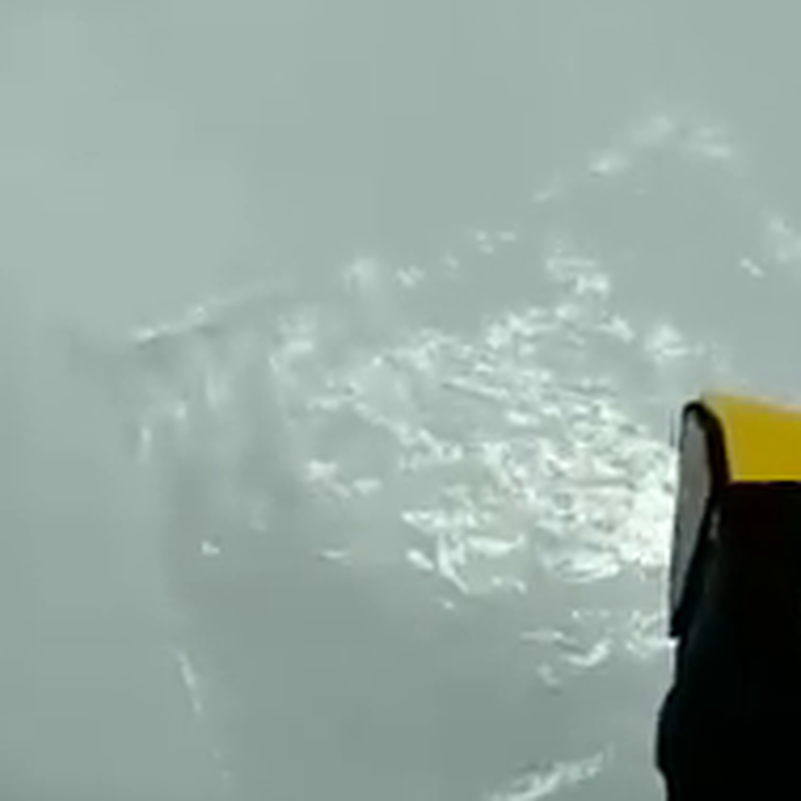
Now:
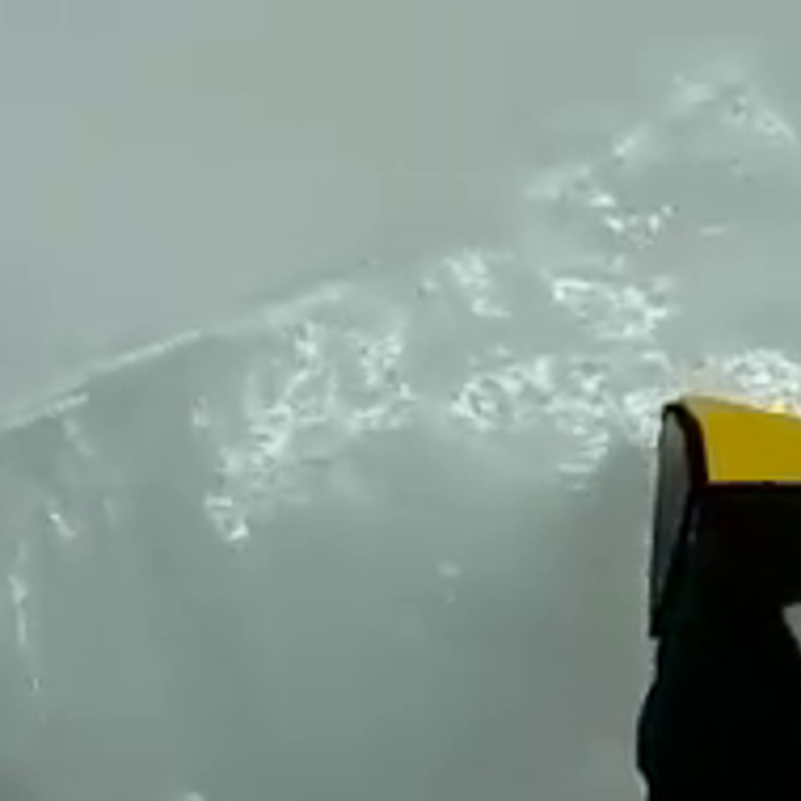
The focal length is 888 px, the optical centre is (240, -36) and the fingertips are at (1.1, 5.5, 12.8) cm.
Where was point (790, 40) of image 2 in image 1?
[771, 110]
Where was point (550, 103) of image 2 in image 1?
[554, 149]
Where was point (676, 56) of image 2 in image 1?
[661, 113]
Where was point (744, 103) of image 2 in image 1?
[723, 154]
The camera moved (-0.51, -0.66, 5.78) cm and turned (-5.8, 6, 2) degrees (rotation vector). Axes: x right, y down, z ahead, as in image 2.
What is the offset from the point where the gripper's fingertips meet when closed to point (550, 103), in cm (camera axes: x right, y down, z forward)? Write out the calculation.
Same point in image 1: (554, 149)
Lens distortion: noticeable, but triangulation still works here
Corrected for the turn = (554, 149) rotated by (5.8, -6, -2) degrees = (453, 44)
Parallax in x = 453 - 550 = -97 px
Pixels from centre = 453 - 240 = 213 px
Depth = (focal length * move right - pixels from centre * move ahead) / parallax = (888 * (-0.51) - 213 * 5.78) / (-97) = (-452.88 - 1231.14) / (-97) = -1684.02 / (-97) = 17.4 cm
Right of the camera ~ 6.4 cm
Down from the camera ~ 2.9 cm
From the fingertips = (right, down, depth) - fingertips = (6.4, 2.9, 17.4) - (1.1, 5.5, 12.8) = (5.3, -2.6, 4.6) cm
Between the fingers? no
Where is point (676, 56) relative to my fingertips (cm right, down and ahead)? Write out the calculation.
Same point in image 1: (661, 113)
Lens distortion: noticeable, but triangulation still works here
Corrected for the turn = (661, 113) rotated by (5.8, -6, -2) degrees = (551, 5)
Parallax in x = 551 - 676 = -125 px
Pixels from centre = 551 - 240 = 311 px
Depth = (focal length * move right - pixels from centre * move ahead) / parallax = (888 * (-0.51) - 311 * 5.78) / (-125) = (-452.88 - 1797.58) / (-125) = -2250.46 / (-125) = 18.0 cm
Right of the camera ~ 9.7 cm
Down from the camera ~ 2.1 cm
From the fingertips = (right, down, depth) - fingertips = (9.7, 2.1, 18.0) - (1.1, 5.5, 12.8) = (8.6, -3.4, 5.2) cm
Between the fingers? no
